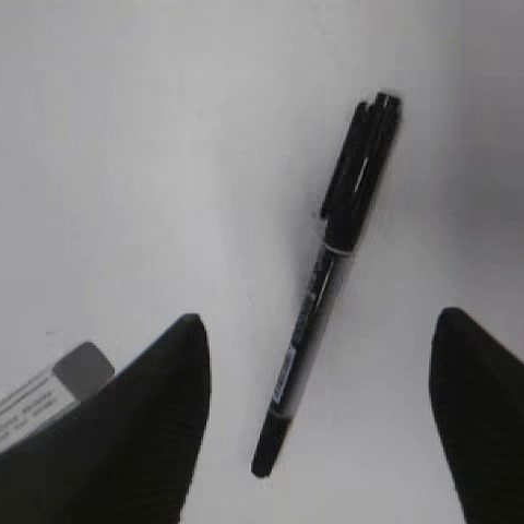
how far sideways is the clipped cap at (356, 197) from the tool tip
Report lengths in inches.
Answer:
Right 0.5 inches.
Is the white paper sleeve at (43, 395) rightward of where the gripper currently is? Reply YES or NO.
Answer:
NO.
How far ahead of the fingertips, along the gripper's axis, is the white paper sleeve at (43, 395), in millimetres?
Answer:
About 46 millimetres.
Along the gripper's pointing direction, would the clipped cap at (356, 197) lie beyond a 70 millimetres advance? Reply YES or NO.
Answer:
NO.
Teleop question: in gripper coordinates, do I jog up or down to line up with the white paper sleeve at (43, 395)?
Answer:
Down.
